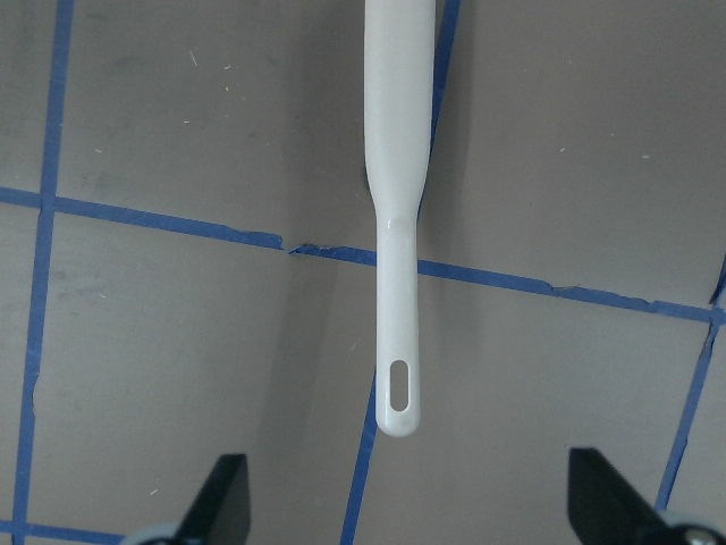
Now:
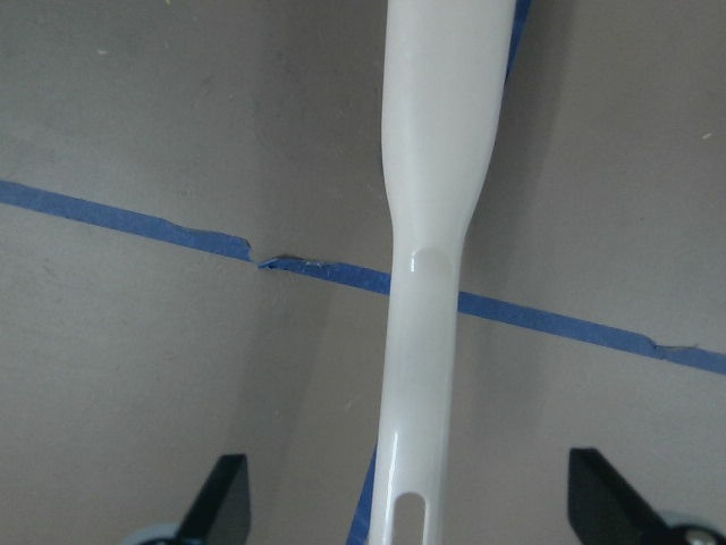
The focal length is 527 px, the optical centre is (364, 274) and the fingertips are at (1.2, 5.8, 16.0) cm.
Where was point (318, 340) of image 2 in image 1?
[330, 301]
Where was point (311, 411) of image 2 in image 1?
[328, 353]
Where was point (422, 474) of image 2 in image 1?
[404, 348]
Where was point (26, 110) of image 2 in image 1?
[137, 160]
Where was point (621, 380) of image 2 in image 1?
[533, 313]
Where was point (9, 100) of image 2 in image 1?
[126, 155]
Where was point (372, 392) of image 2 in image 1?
[368, 335]
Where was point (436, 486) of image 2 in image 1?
[412, 356]
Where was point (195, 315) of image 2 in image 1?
[247, 290]
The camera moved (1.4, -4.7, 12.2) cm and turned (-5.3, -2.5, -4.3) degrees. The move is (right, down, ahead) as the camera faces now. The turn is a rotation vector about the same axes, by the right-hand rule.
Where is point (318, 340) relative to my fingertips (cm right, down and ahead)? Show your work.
Match in image 1: (330, 301)
Lens distortion: small
Without the rotation = (330, 301) rotated by (5.3, 2.5, 4.3) degrees = (353, 250)
Parallax in y = 250 - 340 = -90 px
Pixels from centre = 250 - 274 = -24 px
Depth = (focal length * move down - pixels from centre * move ahead) / parallax = (527 * (-4.7) - (-24) * 12.2) / (-90) = (-2476.9 - (-292.8)) / (-90) = -2184.1 / (-90) = 24.3 cm
Right of the camera = (x - centre x) * depth / focal length = (318 - 364) * 24.3 / 527 = -2.1 cm
Down from the camera = (y - centre y) * depth / focal length = (340 - 274) * 24.3 / 527 = 3.0 cm
From the fingertips = (right, down, depth) - fingertips = (-2.1, 3.0, 24.3) - (1.2, 5.8, 16.0) = (-3.3, -2.8, 8.3) cm
Between the fingers? no
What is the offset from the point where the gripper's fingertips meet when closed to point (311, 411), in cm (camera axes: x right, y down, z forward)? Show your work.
Match in image 1: (328, 353)
Lens distortion: small
Without the rotation = (328, 353) rotated by (5.3, 2.5, 4.3) degrees = (347, 302)
Parallax in y = 302 - 411 = -109 px
Pixels from centre = 302 - 274 = 28 px
Depth = (focal length * move down - pixels from centre * move ahead) / parallax = (527 * (-4.7) - 28 * 12.2) / (-109) = (-2476.9 - 341.6) / (-109) = -2818.5 / (-109) = 25.9 cm
Right of the camera = (x - centre x) * depth / focal length = (311 - 364) * 25.9 / 527 = -2.6 cm
Down from the camera = (y - centre y) * depth / focal length = (411 - 274) * 25.9 / 527 = 6.7 cm
From the fingertips = (right, down, depth) - fingertips = (-2.6, 6.7, 25.9) - (1.2, 5.8, 16.0) = (-3.8, 0.9, 9.9) cm
Between the fingers? no
